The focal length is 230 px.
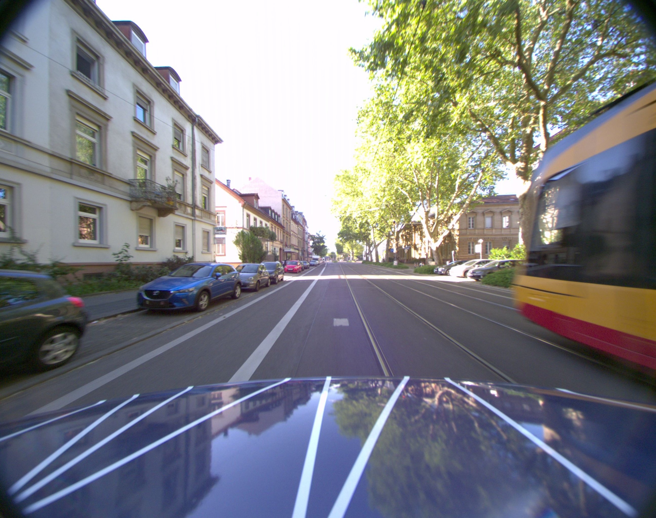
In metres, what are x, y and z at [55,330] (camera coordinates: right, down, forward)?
(-3.98, 1.00, 3.35)

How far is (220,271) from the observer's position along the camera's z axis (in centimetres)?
872

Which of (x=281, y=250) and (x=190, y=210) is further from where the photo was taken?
(x=281, y=250)

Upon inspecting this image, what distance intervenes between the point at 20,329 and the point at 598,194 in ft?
25.3

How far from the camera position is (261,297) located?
36.4ft

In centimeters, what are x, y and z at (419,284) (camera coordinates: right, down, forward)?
(567, 144, 1451)

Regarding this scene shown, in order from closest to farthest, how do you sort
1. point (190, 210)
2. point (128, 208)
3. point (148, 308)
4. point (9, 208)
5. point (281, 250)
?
point (148, 308) < point (9, 208) < point (128, 208) < point (190, 210) < point (281, 250)

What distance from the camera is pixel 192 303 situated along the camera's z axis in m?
6.71

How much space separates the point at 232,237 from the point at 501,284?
25360 millimetres

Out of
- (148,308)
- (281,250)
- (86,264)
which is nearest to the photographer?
(148,308)

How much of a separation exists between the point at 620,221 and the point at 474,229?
1629 inches

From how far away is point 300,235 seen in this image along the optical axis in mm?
73711

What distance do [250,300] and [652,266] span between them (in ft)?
34.6

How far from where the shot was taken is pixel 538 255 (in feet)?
41.4

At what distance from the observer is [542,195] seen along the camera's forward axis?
2406 cm

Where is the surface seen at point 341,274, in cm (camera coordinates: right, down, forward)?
(122, 134, 2357)

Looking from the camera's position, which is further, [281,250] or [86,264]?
[281,250]

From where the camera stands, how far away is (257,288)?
39.6ft

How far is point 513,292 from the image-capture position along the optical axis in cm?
1171

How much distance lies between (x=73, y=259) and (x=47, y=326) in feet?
28.9

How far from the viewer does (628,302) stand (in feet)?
8.43

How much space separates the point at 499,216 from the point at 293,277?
3596cm

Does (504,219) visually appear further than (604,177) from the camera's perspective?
Yes
